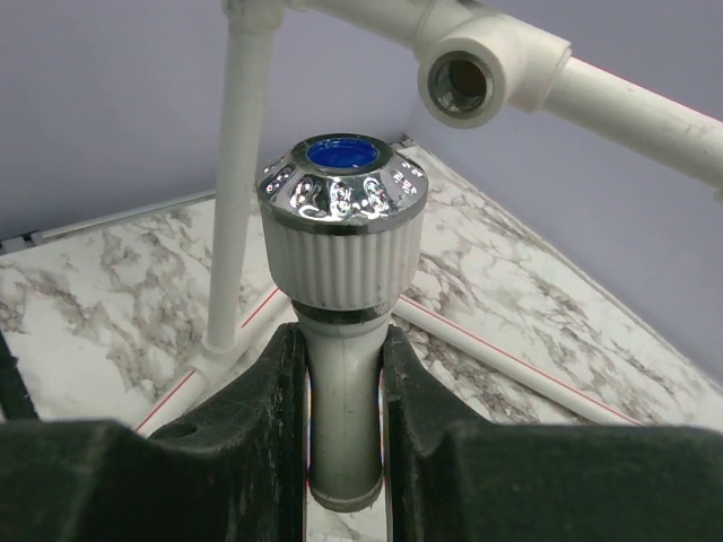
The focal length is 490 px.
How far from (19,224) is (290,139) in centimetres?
39.1

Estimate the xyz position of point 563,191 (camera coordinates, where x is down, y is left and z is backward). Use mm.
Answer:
(-125, -316, -764)

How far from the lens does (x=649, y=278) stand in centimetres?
70.5

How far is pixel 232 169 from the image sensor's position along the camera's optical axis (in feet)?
1.08

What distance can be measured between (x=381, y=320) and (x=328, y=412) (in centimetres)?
2.8

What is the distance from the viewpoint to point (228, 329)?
448mm

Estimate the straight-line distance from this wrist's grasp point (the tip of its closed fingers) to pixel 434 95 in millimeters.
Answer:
114

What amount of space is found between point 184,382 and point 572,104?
1.328ft

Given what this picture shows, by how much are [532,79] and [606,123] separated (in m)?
0.04

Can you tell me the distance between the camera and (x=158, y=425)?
17.29 inches

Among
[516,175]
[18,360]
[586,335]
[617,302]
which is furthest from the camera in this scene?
[516,175]

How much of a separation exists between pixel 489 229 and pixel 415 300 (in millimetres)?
233

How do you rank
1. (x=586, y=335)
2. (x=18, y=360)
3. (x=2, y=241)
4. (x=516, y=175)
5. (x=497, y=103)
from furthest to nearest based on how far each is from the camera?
(x=516, y=175)
(x=586, y=335)
(x=2, y=241)
(x=18, y=360)
(x=497, y=103)

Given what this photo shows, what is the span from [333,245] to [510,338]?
22.85 inches

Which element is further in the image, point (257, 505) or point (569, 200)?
point (569, 200)

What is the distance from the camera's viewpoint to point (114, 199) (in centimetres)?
64.5

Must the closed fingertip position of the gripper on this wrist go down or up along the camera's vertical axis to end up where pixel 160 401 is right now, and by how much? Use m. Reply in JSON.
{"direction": "down", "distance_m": 0.100}

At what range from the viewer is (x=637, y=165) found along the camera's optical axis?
0.66m

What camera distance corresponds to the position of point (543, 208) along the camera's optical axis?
80.0 cm

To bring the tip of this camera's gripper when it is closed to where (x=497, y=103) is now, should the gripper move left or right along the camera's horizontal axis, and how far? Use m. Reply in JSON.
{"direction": "right", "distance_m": 0.058}

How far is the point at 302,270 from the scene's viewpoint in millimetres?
103

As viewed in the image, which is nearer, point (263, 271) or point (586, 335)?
point (263, 271)

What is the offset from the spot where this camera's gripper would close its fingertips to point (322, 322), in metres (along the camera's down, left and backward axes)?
(-0.008, 0.005, 0.036)

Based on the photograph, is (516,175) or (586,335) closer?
(586,335)

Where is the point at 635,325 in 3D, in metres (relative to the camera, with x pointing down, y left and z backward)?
(0.081, -0.405, -0.715)

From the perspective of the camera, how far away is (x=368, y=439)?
4.88 inches

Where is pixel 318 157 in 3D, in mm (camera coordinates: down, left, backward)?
(-24, 9, -105)
